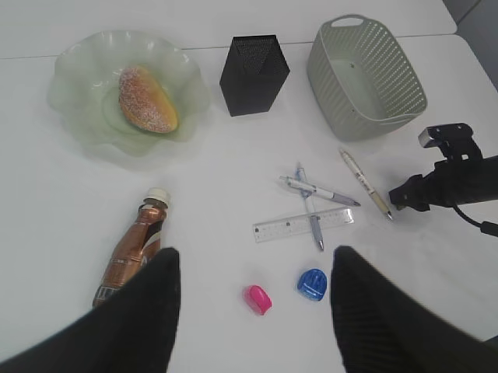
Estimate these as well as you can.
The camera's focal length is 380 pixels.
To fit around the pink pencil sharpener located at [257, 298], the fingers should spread 3.8 centimetres.
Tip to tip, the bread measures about 10.7 centimetres.
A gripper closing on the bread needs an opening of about 6.6 centimetres.
